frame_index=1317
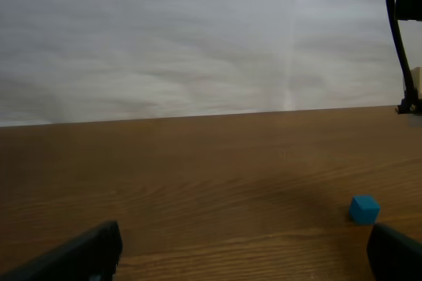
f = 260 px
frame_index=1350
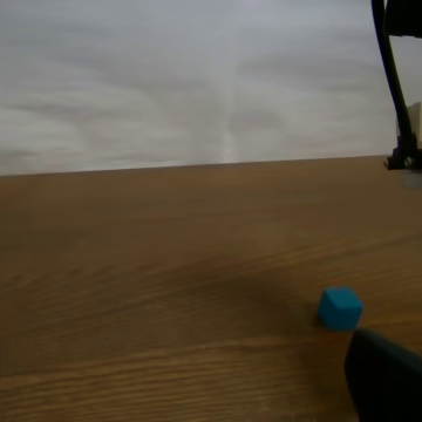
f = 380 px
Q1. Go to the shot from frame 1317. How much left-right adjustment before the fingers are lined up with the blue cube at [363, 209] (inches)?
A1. 5.8 to the right

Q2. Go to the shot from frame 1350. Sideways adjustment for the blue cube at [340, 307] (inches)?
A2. 5.9 to the right

